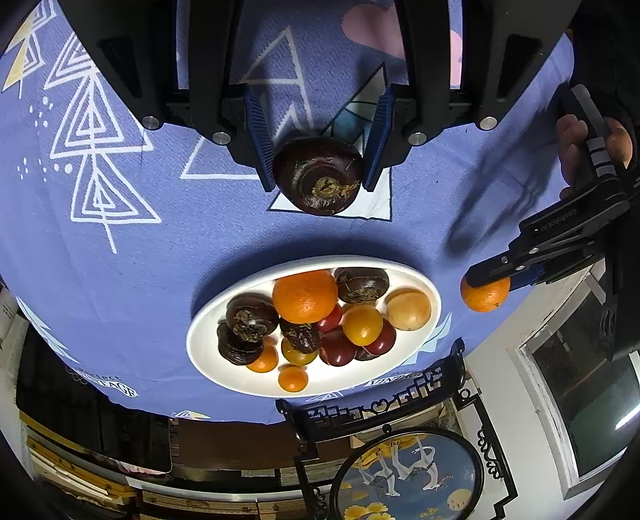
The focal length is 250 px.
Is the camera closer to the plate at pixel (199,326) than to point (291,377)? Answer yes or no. Yes
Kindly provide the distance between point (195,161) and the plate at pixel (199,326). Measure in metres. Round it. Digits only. 0.12
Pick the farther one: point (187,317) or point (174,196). point (187,317)
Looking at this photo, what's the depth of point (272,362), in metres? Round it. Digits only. 0.22
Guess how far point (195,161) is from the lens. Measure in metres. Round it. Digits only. 0.12
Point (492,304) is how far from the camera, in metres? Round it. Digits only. 0.16
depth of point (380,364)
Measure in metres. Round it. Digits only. 0.29
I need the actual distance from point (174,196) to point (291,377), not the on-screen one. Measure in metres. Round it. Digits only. 0.24
